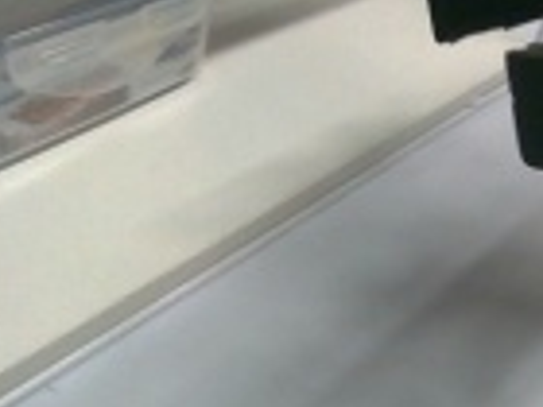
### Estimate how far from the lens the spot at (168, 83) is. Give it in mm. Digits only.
306

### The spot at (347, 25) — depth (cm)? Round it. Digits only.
38

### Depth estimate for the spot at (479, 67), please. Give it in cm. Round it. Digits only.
37

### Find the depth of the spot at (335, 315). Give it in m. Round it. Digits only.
0.26

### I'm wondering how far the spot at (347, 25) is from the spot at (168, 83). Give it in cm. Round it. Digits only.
11

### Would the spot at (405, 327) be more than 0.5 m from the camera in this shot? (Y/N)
N

